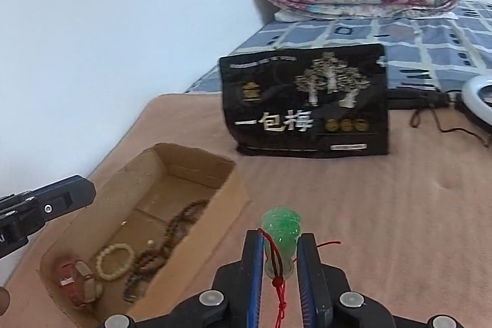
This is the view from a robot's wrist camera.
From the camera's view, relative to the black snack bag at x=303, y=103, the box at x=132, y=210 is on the left.
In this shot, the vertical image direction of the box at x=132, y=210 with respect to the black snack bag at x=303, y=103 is down.
